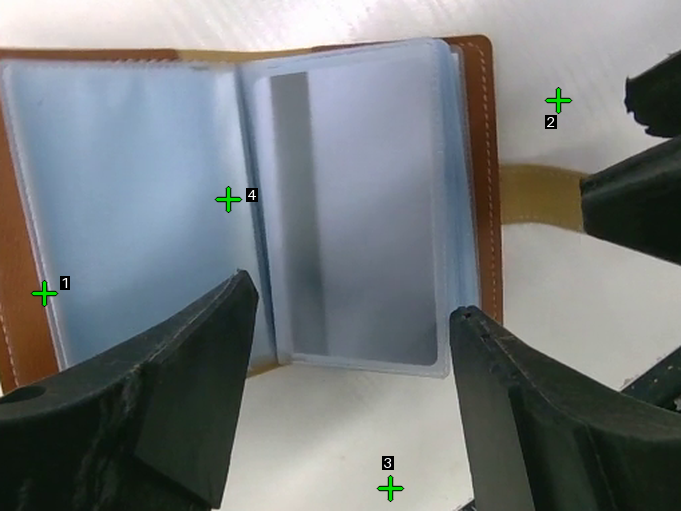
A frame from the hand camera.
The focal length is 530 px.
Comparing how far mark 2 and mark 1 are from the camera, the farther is mark 2.
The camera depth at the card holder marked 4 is 159 mm.
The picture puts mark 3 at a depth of 200 mm.
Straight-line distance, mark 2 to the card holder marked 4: 118 mm.
